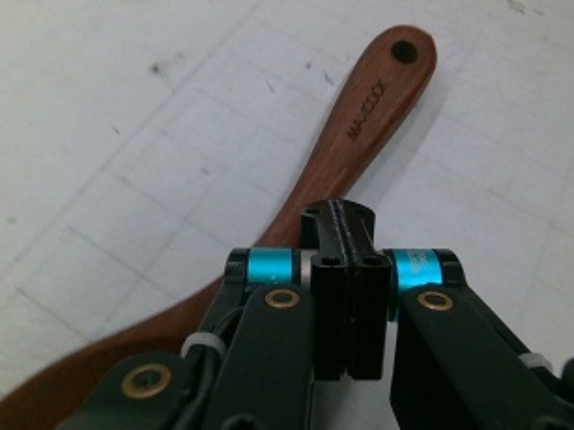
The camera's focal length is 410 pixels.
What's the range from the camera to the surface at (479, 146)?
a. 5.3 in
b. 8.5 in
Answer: a
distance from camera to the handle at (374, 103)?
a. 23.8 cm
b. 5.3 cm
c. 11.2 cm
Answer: c
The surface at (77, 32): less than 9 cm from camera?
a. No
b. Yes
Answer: a
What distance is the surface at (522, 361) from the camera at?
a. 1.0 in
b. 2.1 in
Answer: b
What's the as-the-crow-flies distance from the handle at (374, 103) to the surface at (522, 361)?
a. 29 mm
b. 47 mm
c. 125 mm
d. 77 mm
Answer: d
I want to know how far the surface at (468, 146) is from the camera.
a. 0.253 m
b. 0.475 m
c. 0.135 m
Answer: c
